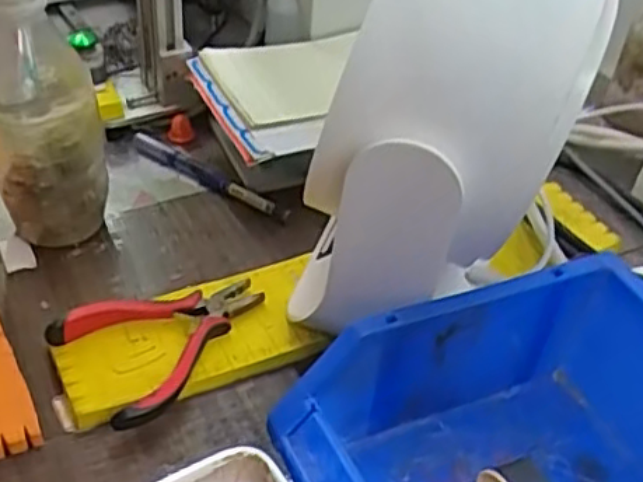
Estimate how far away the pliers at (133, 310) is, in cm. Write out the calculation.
Opposite edges: (110, 419), (265, 296)
Physical size parallel to the image plane ≈ 10.6 cm
Size in the image = √((265 - 110)² + (419 - 296)²) = 198 px
Focal length ≈ 790 px
Depth = focal length · physical size / size in the image = 790 · 10.6 / 198 = 42.3 cm
